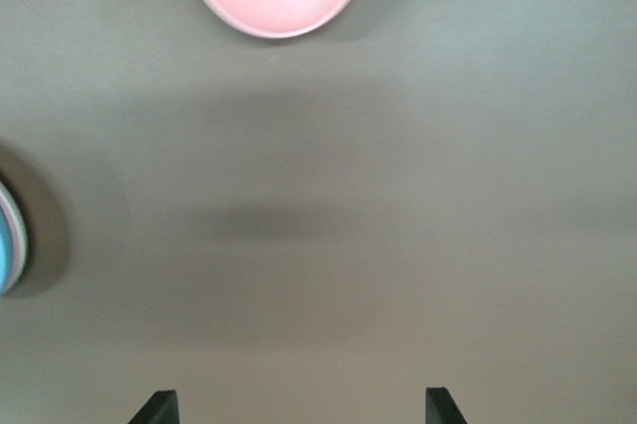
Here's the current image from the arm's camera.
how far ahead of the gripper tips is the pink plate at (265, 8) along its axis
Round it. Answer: 21 cm
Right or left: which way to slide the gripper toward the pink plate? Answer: left
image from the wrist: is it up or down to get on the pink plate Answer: up
